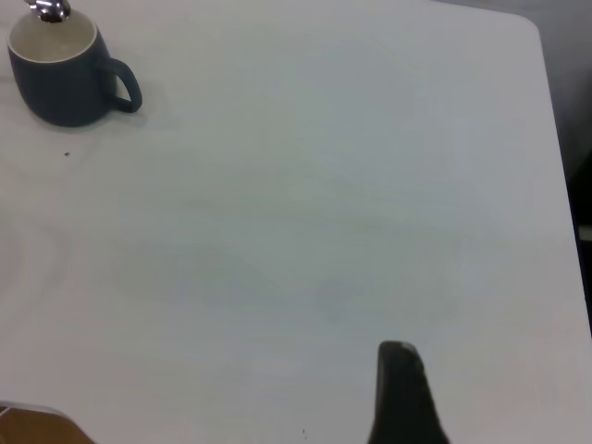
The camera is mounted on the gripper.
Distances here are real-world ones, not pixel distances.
### Tell me the distance between pixel x=447, y=104 and pixel x=342, y=413. A rough figure will do.
Around 368 millimetres.

### I'd like to know which is nearer the camera: pixel x=447, y=104 or pixel x=522, y=289.
It's pixel x=522, y=289.

### Which lies at a shorter distance from the camera: pixel x=342, y=413 or pixel x=487, y=191?
Pixel x=342, y=413 is closer.

### 1000 millimetres: is pixel x=488, y=84 farther than that from the camera? Answer yes or no.
No.

### Give me the depth of pixel x=566, y=242. A rough figure will do.
I'd say 561 millimetres.

### In this picture, how far from the camera is pixel x=226, y=184? A rough figure will do.
Its depth is about 564 millimetres.

